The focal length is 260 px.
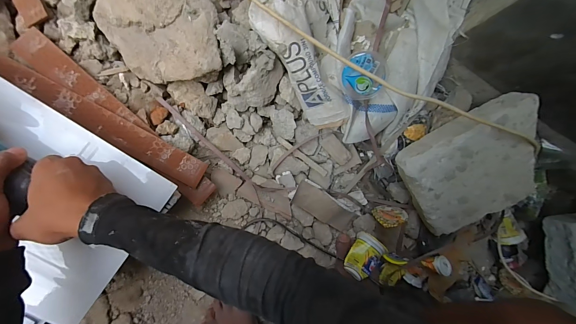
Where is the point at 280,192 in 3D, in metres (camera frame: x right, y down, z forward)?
(-0.016, 0.064, 0.556)

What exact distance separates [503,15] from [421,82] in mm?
143

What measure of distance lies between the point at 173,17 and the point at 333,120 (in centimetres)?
31.1

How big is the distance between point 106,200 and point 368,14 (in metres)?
0.49

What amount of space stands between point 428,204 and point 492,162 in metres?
0.14

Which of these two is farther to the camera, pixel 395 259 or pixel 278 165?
pixel 395 259

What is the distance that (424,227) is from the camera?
0.60 metres

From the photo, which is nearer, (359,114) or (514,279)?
(359,114)

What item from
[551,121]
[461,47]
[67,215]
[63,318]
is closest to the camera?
[67,215]

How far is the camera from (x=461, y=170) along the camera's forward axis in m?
0.49

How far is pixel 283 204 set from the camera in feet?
1.85

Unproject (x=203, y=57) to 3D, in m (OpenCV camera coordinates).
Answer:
(-0.133, -0.166, 0.414)

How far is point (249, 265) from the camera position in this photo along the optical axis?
0.980ft

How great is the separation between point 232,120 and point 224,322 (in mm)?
388

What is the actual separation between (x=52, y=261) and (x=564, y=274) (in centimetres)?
103.7

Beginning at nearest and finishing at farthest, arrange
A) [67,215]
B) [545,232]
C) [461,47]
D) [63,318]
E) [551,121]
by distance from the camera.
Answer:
[67,215], [63,318], [461,47], [551,121], [545,232]

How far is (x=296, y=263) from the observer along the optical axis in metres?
0.30

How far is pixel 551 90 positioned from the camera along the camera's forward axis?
1.506 feet

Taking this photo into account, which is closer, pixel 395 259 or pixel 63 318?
pixel 63 318

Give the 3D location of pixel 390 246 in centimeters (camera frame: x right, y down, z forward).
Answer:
(24.0, 19.7, 61.3)

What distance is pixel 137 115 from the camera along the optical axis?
1.539 ft

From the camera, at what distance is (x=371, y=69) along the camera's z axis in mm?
391

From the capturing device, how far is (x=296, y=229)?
23.04 inches
